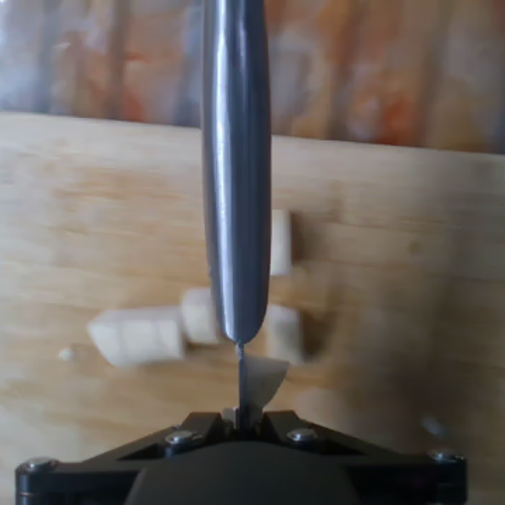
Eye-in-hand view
- the wooden cutting board near (450, 286) distance from the small slice near (135, 334): 0.151 m
- the small slice near (135, 334) length: 0.043 m
- the small slice near (135, 334) real width: 0.027 m
